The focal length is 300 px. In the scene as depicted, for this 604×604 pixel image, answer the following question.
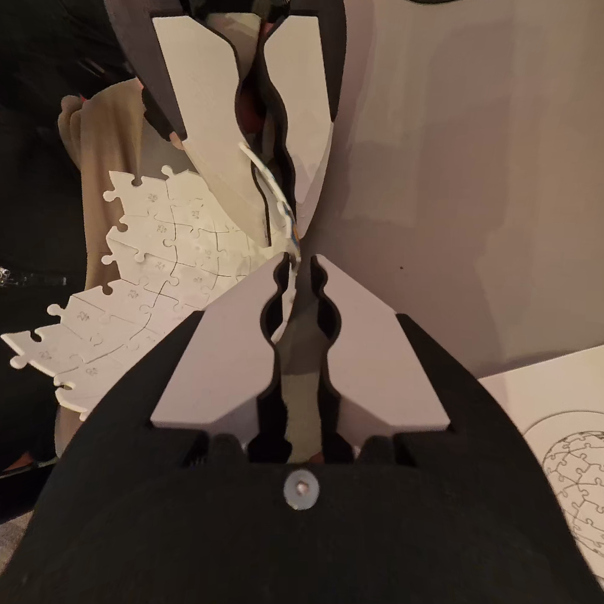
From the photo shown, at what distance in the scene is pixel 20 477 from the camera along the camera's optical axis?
1.113 ft

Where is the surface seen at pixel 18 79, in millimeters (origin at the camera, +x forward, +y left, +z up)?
(355, 354, 279)

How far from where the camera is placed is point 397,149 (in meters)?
0.16

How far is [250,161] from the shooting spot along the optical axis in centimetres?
12.2

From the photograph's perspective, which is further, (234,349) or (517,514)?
(234,349)

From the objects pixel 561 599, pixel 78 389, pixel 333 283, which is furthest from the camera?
pixel 78 389

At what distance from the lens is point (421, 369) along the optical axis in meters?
0.08

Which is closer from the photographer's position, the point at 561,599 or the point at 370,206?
the point at 561,599

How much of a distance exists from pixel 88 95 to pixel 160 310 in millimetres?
516

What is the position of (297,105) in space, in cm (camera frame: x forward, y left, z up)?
(12.3, 0.2, 8.5)

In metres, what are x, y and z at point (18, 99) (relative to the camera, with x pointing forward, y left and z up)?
(0.366, 0.363, 0.261)

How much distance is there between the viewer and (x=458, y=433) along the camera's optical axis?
0.210 feet

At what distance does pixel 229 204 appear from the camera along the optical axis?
0.424 ft

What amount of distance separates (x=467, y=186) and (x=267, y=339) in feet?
0.40

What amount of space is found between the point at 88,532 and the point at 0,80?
0.53 metres

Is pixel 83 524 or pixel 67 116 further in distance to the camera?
pixel 67 116

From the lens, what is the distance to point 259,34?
12.7 cm

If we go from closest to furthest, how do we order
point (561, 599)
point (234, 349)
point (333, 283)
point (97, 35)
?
point (561, 599) → point (234, 349) → point (333, 283) → point (97, 35)

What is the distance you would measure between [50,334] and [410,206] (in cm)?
18.9

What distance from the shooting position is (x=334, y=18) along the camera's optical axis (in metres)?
0.12

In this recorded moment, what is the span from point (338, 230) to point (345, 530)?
0.466 ft

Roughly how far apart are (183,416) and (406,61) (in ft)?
0.67

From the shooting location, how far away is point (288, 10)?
0.385ft
